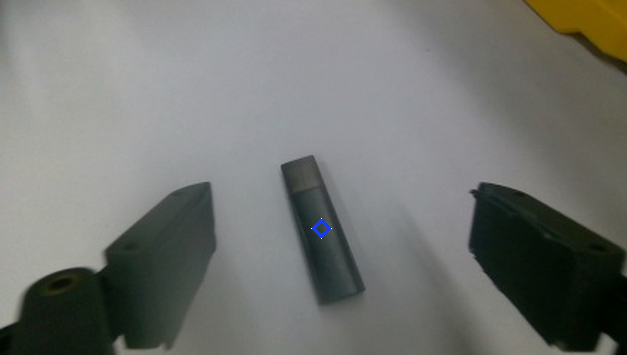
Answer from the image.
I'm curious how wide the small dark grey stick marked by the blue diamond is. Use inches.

around 0.7 inches

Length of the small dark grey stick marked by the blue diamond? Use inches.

around 2.4 inches

